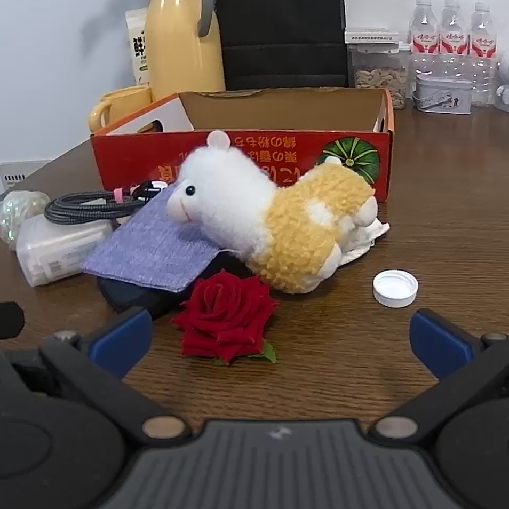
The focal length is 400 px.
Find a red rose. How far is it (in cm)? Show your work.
Position in the image: (228, 310)
Opposite edges: (215, 357), (231, 274)
Apparent span = √((231 − 215)² + (357 − 274)²) = 85 px
True span ≈ 4.8 cm
Depth = focal length × true span / apparent span = 400 × 4.8 / 85 = 22.6 cm
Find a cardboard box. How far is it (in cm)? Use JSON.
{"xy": [127, 146], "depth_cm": 40.2}
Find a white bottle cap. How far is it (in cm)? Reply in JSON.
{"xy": [394, 288], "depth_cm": 24.8}
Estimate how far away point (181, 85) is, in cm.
64.7
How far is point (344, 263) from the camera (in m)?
0.29
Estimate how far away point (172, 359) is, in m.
0.22
